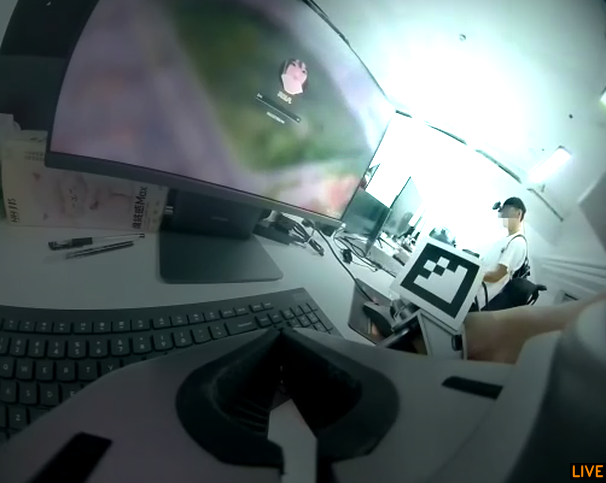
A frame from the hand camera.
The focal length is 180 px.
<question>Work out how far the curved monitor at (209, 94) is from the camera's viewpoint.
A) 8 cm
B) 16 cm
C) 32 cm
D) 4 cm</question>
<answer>B)</answer>
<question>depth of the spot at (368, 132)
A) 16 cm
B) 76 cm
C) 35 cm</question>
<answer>C)</answer>
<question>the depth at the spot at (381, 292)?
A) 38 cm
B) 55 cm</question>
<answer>B)</answer>
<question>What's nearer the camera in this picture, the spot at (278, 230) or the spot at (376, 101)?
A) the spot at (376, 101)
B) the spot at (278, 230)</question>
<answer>A)</answer>
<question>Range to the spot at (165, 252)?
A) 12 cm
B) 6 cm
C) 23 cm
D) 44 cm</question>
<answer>C)</answer>
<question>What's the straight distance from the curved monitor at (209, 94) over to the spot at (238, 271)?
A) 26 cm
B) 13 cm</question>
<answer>A)</answer>
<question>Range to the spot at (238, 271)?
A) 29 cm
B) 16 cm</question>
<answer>A)</answer>
